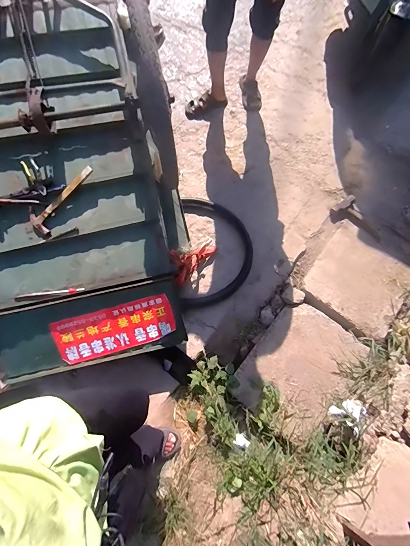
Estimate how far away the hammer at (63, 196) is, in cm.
116.7
